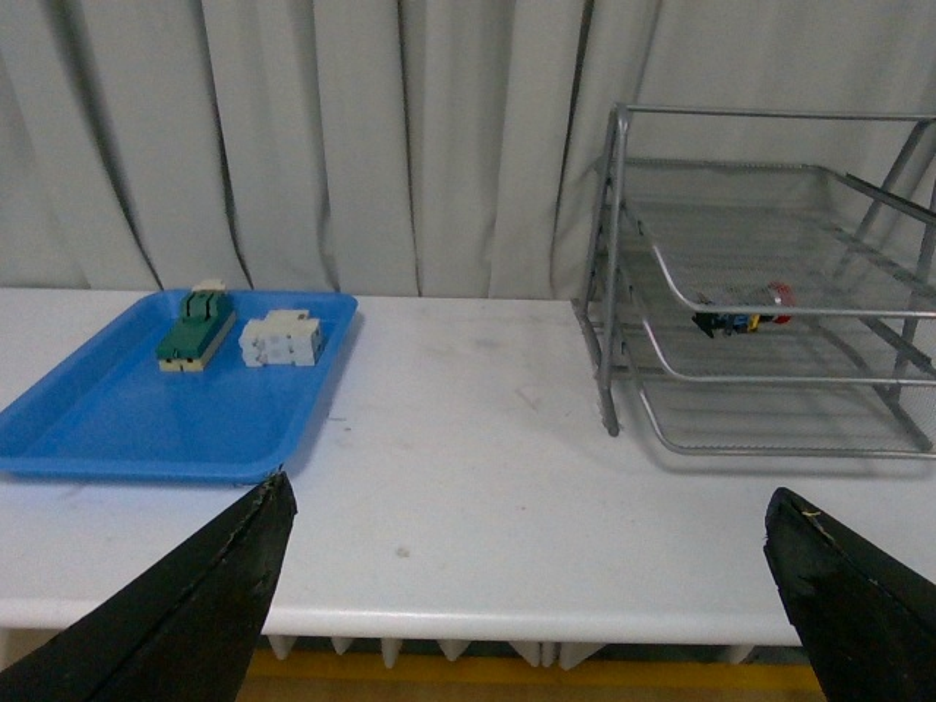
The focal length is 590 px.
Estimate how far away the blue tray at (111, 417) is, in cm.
55.0
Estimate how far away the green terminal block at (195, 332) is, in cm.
62.8
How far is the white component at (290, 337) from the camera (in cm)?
59.7
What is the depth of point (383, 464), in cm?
49.1
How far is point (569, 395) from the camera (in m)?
0.58
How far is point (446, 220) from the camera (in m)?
0.69
